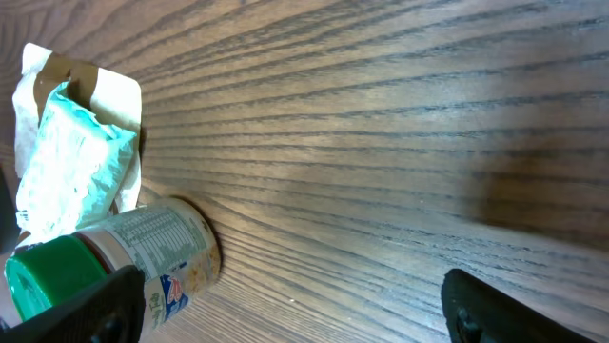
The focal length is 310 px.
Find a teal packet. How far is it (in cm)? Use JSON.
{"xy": [83, 148], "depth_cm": 18.9}
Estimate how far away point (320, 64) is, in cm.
12.6
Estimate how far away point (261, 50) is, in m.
0.139
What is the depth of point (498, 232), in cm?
10.7
